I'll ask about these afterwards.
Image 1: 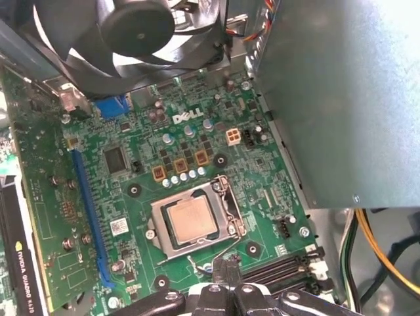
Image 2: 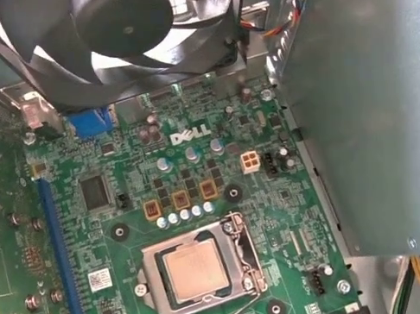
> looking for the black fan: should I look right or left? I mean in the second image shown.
left
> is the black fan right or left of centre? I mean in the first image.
left
